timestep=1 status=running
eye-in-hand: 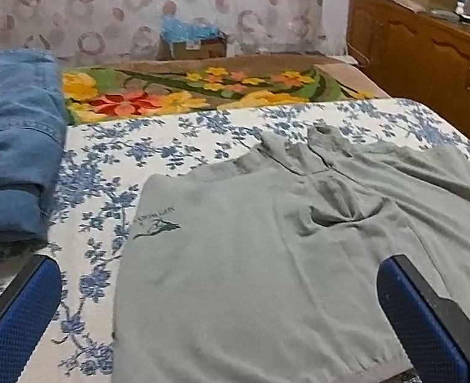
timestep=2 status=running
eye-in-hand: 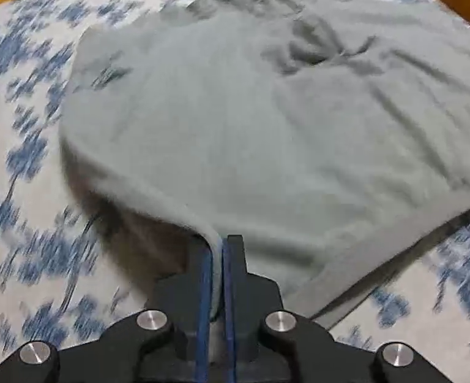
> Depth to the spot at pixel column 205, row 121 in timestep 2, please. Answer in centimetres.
It's 20.5 cm away.
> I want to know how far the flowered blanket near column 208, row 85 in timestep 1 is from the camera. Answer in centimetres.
Somewhere near 123.7 cm.
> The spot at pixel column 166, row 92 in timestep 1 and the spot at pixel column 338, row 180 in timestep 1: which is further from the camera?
The spot at pixel column 166, row 92 in timestep 1 is the farther one.
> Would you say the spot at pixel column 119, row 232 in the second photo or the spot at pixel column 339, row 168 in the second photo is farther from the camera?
I think the spot at pixel column 339, row 168 in the second photo.
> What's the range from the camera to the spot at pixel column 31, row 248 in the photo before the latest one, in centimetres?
The camera is 29.0 cm from the spot at pixel column 31, row 248 in the photo before the latest one.
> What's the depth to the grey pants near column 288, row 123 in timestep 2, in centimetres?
Roughly 21.1 cm from the viewpoint.
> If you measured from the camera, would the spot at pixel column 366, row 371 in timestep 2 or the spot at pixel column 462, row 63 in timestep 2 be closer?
The spot at pixel column 366, row 371 in timestep 2 is closer.
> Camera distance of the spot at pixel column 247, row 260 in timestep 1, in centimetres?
Approximately 29.4 cm.
